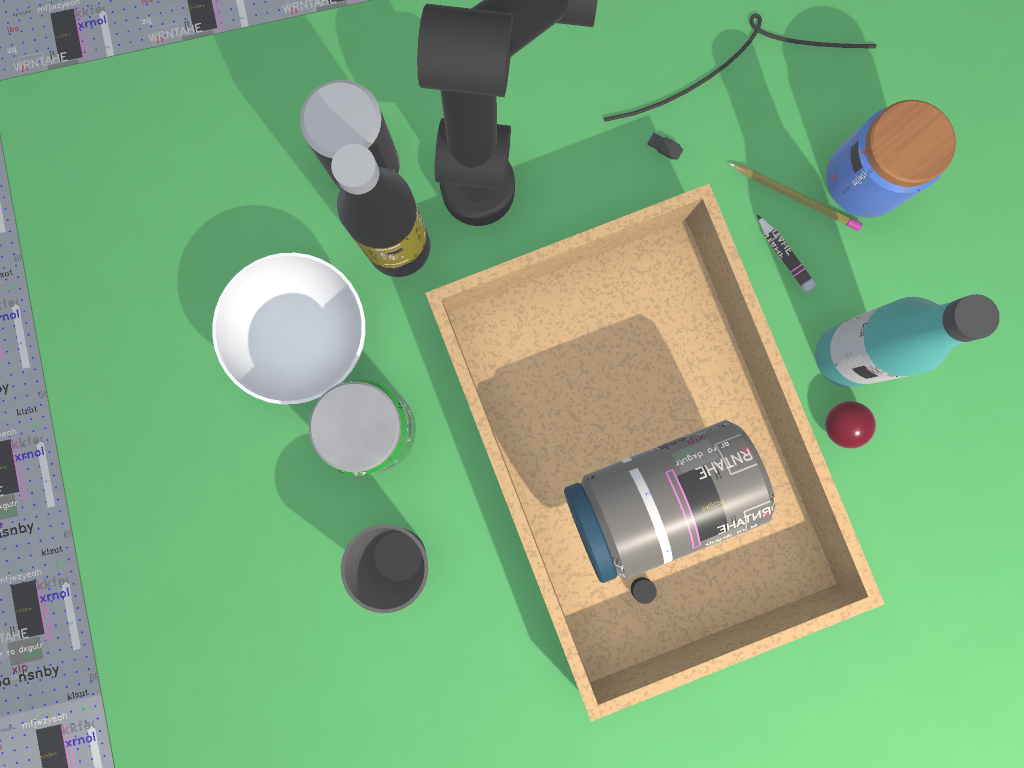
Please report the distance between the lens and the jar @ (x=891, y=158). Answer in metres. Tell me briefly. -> 0.728 metres or so.
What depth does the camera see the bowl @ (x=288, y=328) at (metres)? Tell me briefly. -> Close to 0.819 metres.
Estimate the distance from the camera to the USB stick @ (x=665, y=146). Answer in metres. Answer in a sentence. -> The depth is 0.826 metres.
